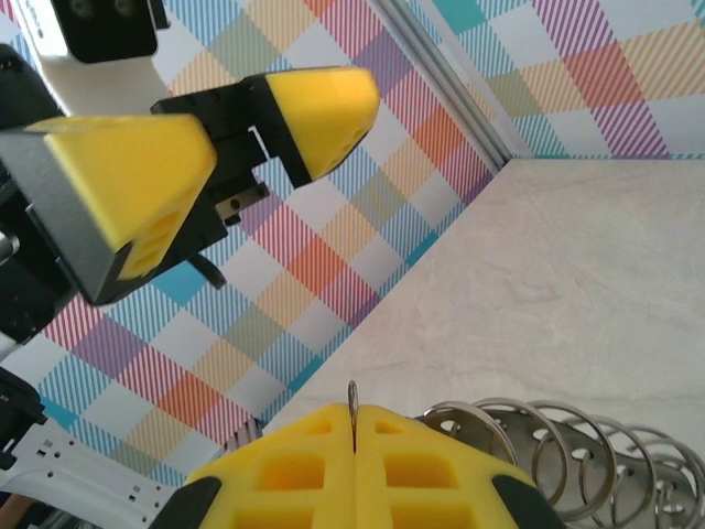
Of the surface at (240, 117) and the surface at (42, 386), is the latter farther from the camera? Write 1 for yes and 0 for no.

1

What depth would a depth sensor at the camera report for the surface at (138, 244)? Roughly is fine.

12 cm

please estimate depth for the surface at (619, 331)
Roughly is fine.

45 cm

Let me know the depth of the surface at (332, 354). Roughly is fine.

81 cm

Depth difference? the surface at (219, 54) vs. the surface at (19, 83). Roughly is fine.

48 cm

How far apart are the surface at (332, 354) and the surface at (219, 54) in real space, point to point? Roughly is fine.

55 cm

